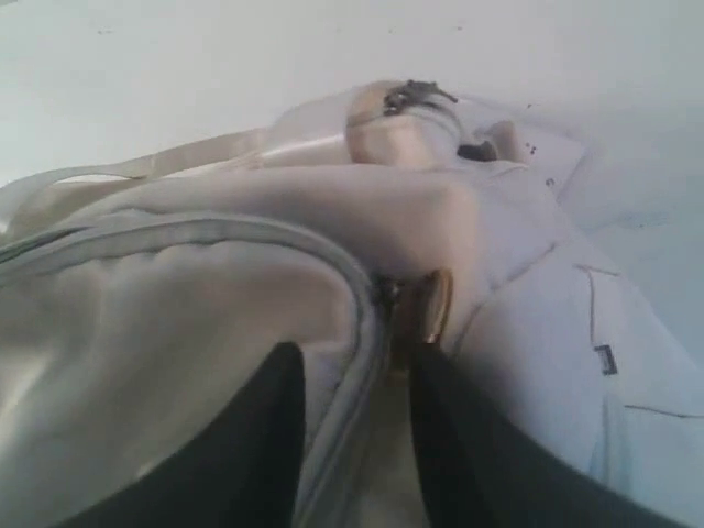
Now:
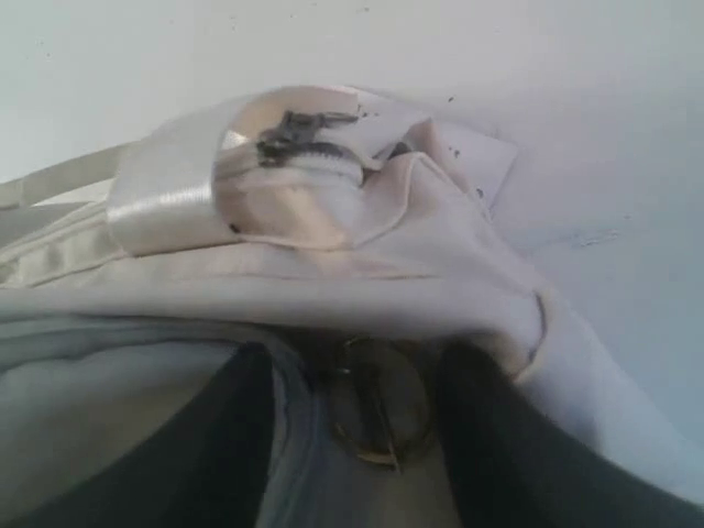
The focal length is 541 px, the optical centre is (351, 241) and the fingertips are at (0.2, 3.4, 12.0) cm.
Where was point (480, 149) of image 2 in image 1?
[553, 146]
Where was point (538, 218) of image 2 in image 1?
[601, 204]
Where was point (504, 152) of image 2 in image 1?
[574, 149]
